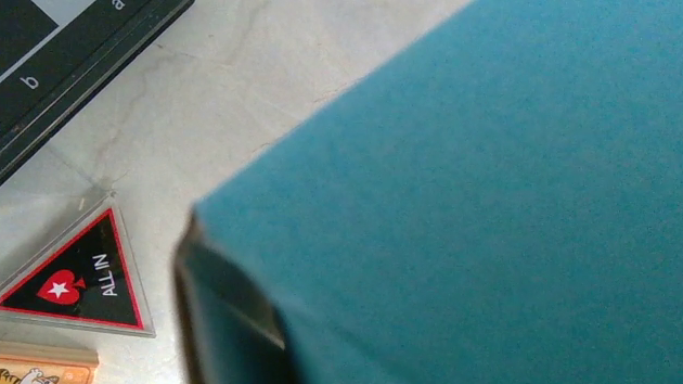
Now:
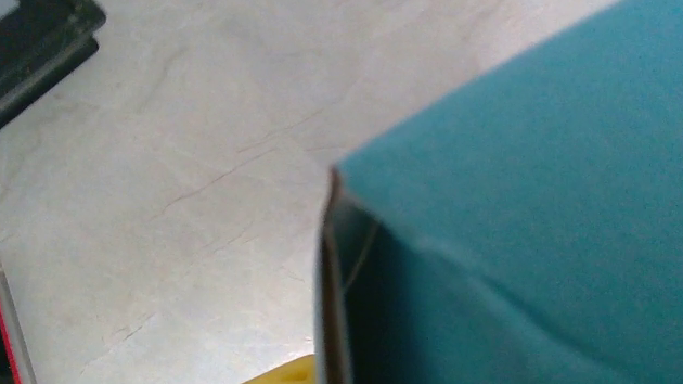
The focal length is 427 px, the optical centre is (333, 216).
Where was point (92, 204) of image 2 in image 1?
[190, 148]
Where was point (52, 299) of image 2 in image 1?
[158, 235]
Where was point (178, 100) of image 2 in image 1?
[262, 51]
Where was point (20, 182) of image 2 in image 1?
[130, 127]
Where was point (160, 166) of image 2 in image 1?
[247, 114]
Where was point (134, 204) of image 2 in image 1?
[225, 149]
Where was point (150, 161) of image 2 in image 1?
[238, 109]
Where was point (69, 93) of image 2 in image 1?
[170, 44]
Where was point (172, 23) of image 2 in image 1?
out of view
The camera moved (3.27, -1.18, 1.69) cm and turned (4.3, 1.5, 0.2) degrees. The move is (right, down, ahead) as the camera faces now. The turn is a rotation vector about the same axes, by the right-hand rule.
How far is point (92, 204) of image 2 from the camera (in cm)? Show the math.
Same point in image 1: (190, 148)
Lens distortion: small
Without the rotation = (190, 148) rotated by (-4.3, -1.5, -0.2) degrees = (179, 181)
Parallax in x = 179 - 92 = 87 px
Pixels from centre = 179 - 333 = -154 px
Depth = (focal length × move right - pixels from centre × move ahead) / parallax = (427 × 3.27 - (-154) × 1.69) / 87 = (1396.29 - (-260.26)) / 87 = 1656.55 / 87 = 19.0 cm
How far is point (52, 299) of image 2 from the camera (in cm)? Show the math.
Same point in image 1: (158, 235)
Lens distortion: small
Without the rotation = (158, 235) rotated by (-4.3, -1.5, -0.2) degrees = (144, 268)
Parallax in x = 144 - 52 = 92 px
Pixels from centre = 144 - 333 = -189 px
Depth = (focal length × move right - pixels from centre × move ahead) / parallax = (427 × 3.27 - (-189) × 1.69) / 92 = (1396.29 - (-319.41)) / 92 = 1715.7 / 92 = 18.6 cm
